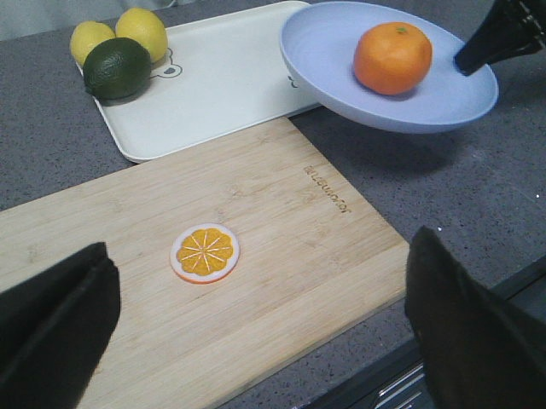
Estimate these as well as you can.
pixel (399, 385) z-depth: 32.7 cm.
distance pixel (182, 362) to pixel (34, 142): 31.5 cm.
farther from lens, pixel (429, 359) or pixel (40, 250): Pixel (40, 250).
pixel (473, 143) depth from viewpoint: 46.7 cm.
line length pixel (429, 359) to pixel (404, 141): 40.5 cm.
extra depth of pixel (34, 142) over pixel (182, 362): 17.4 cm.
